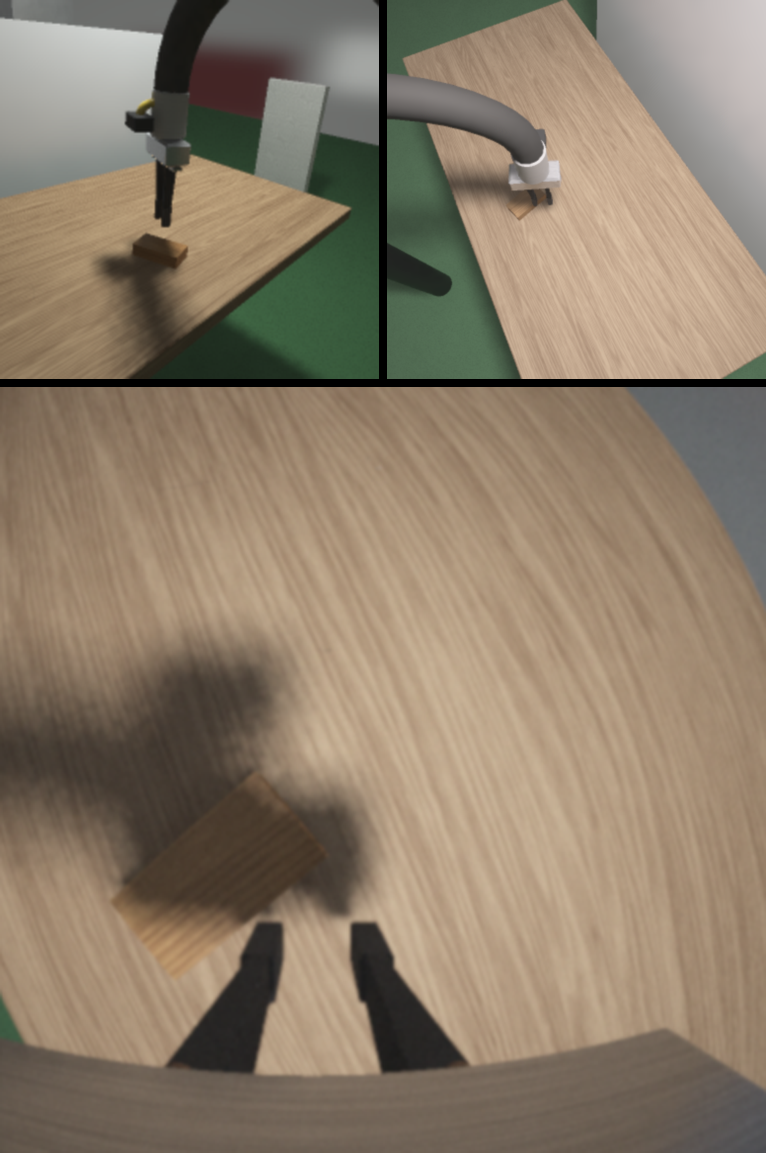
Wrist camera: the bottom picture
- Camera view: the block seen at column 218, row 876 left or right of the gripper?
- left
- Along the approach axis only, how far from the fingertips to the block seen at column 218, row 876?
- approximately 2.0 cm
